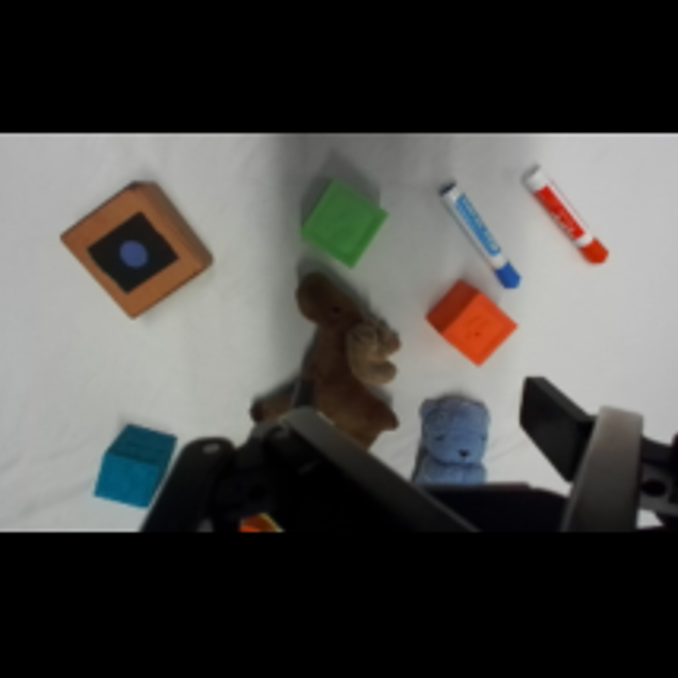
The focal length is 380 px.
(1) Less than 0.61m between the lens and the spot at pixel <220, 267>?
Solution: Yep
(2) How far are the spot at pixel <147, 489> and the spot at pixel <622, 407> from each other? (Unit: m) Answer in a sentence.
Solution: The distance is about 0.553m.
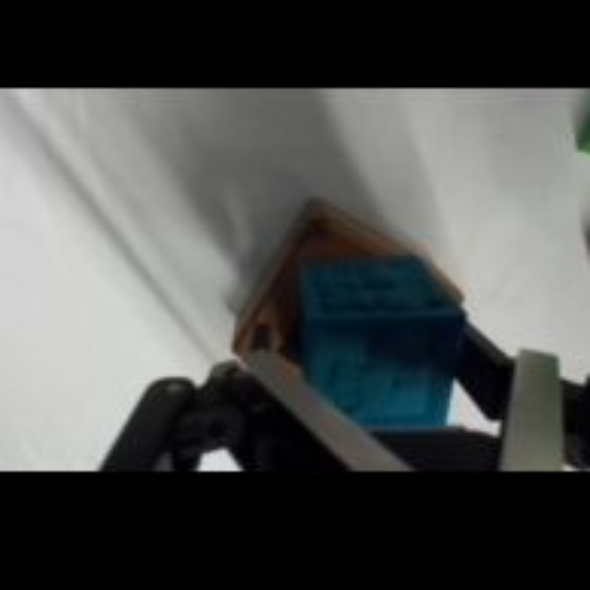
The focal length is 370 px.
(3) Less than 0.26m between the lens and the spot at pixel <323, 147>?
Solution: Yep
(4) How far are the spot at pixel <323, 147> and the spot at pixel <381, 114> from each other? (Unit: m) Answer in a sentence.
Solution: The distance is about 0.031m.
